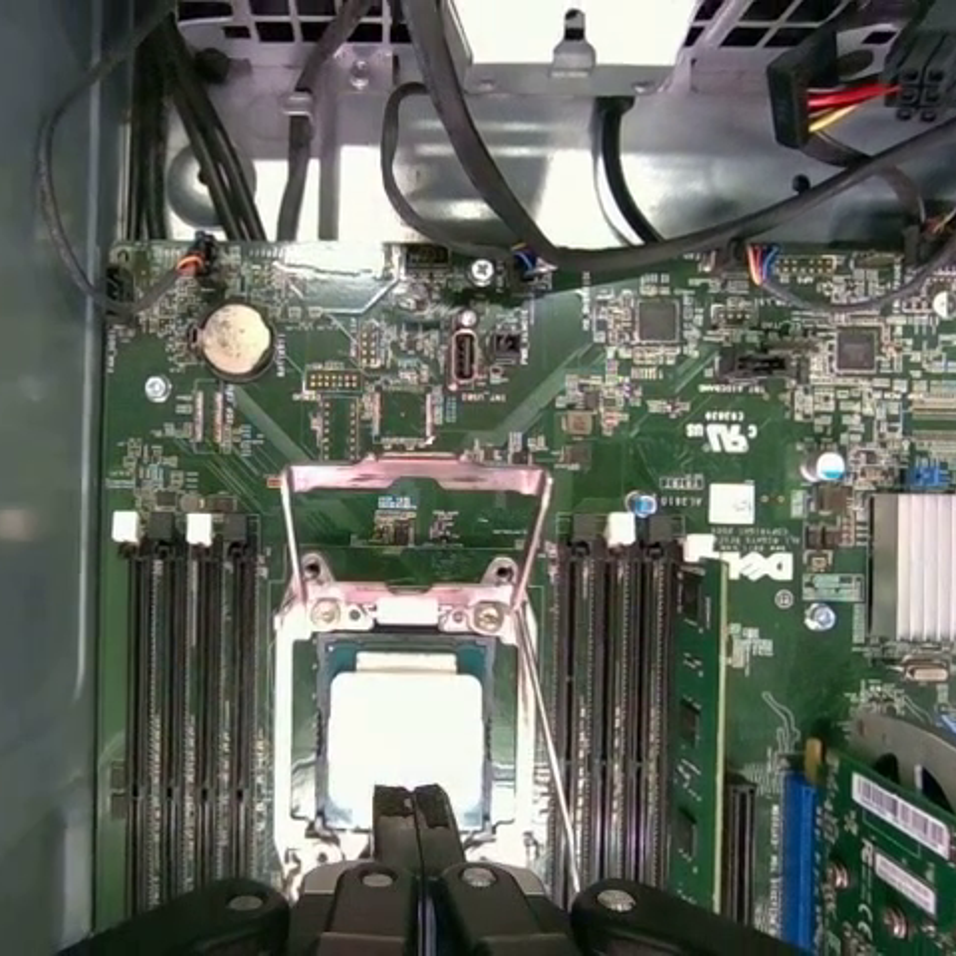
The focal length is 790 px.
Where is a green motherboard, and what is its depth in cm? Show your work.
Position in the image: (702, 437)
Edges: (100, 585), (869, 592)
Span in pixels = √((869 − 100)² + (592 − 585)²) = 769 px
Actual span ≈ 22.5 cm
Distance from the camera = focal length × actual span ÷ span in pixels = 790 × 22.5 ÷ 769 = 23.1 cm
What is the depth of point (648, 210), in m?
0.243
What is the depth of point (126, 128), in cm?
24.7
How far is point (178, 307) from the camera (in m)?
0.232
